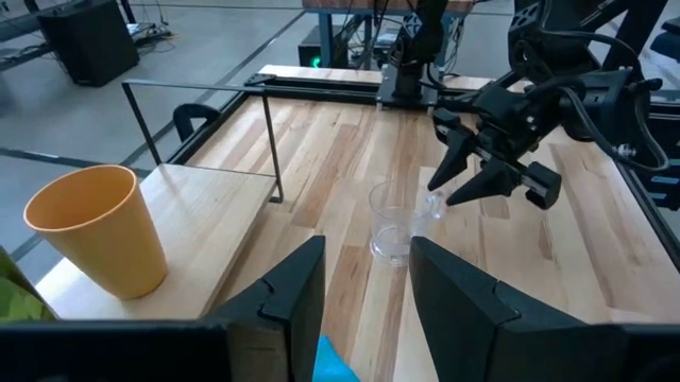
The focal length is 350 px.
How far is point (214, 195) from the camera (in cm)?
48.1
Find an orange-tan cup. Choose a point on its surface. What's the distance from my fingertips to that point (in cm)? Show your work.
Where the fingertips would meet: at (374, 254), depth ≈ 11.0 cm
Orange-tan cup: at (86, 211), depth ≈ 32.7 cm
Ahead = object depth − fingertip depth = 32.7 − 11.0 = 21.7 cm
Right of the fingertips ≈ -25.6 cm
Down from the fingertips ≈ -0.2 cm
Straight-line distance = √(ahead² + right² + down²) = √(21.7² + (-25.6)² + (-0.2)²) = 33.6 cm
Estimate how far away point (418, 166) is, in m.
0.599
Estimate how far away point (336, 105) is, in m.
0.775
